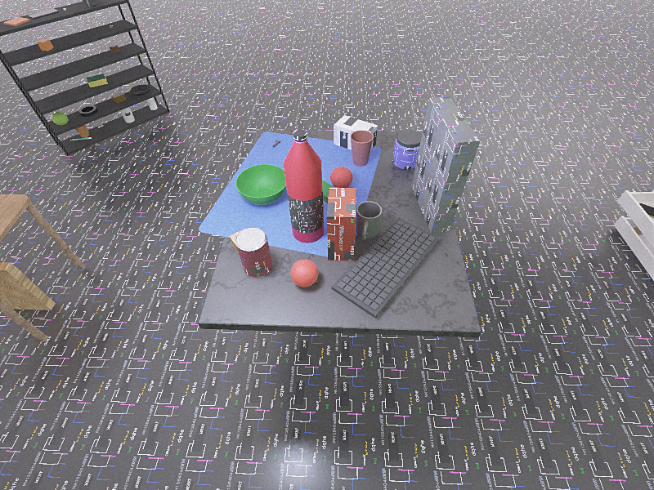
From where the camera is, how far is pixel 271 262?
927mm

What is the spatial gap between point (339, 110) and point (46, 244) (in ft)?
6.65

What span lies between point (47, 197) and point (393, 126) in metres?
2.22

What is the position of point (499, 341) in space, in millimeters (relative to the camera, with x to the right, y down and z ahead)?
(710, 400, 1519)

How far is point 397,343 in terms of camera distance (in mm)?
1523

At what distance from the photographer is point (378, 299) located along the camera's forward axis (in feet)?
2.81

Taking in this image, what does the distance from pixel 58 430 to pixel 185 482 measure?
527 millimetres

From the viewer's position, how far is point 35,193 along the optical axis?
218.7 cm

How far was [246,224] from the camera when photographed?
1046 millimetres

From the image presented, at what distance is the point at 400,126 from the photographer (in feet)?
8.47

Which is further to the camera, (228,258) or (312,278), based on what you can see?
(228,258)

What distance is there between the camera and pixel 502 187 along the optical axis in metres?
2.14

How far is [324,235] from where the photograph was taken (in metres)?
1.01

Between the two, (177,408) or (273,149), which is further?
(177,408)

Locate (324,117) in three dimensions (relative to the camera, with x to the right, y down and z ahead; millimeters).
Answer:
(-21, -934, 2686)

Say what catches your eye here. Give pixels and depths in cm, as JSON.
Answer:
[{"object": "can", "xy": [254, 251], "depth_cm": 85.0}, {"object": "cup", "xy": [360, 149], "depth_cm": 115.1}, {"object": "box", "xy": [443, 162], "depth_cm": 87.6}, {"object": "bowl", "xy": [262, 184], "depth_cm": 114.6}]

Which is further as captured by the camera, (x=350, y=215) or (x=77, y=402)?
(x=77, y=402)

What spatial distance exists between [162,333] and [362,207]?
109.7cm
